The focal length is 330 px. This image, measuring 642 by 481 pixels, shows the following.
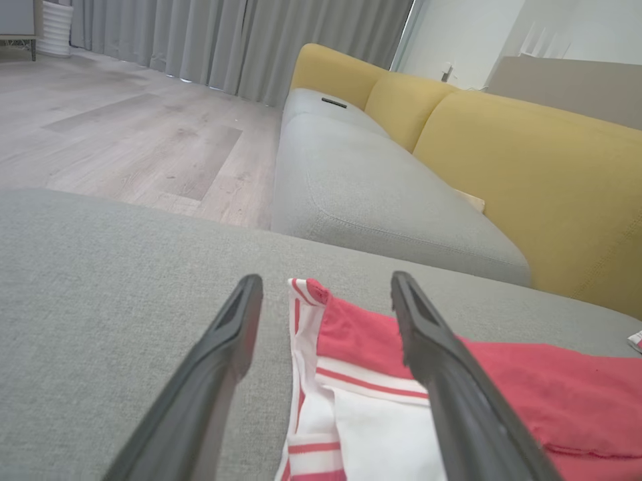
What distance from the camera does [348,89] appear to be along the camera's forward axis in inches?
105.77

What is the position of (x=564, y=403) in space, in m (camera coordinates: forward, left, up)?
(0.241, -0.190, -0.128)

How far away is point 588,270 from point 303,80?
2.546 meters

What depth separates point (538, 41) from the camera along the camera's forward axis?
1.603 meters

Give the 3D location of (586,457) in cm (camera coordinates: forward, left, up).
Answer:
(21.6, -19.1, -15.6)

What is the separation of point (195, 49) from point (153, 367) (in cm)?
375.5

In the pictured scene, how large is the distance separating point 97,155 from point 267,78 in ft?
8.313

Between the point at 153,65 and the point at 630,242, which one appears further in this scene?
the point at 153,65

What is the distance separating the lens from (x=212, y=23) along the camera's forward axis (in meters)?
3.130

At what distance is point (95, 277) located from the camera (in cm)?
24.7

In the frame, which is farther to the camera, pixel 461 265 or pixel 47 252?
pixel 461 265

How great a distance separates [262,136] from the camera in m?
2.297

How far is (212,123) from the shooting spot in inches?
86.41

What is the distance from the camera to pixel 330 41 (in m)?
3.299

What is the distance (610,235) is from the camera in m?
0.646

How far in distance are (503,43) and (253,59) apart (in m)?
2.434

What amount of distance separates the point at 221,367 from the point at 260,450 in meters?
0.132

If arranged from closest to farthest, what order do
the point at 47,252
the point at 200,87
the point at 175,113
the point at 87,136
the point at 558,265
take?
the point at 47,252 < the point at 558,265 < the point at 87,136 < the point at 175,113 < the point at 200,87

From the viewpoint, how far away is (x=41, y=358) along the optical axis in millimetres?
180

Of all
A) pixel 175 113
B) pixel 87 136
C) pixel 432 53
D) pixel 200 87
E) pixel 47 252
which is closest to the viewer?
pixel 47 252

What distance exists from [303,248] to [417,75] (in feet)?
9.037

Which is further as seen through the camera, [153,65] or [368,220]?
[153,65]

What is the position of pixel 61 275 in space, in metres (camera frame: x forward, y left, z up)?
(0.240, 0.194, -0.026)
